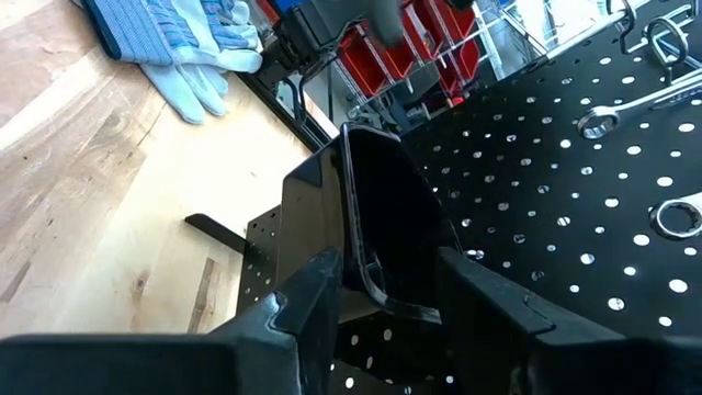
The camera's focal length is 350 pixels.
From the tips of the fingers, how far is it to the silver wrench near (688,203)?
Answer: 15.9 cm away.
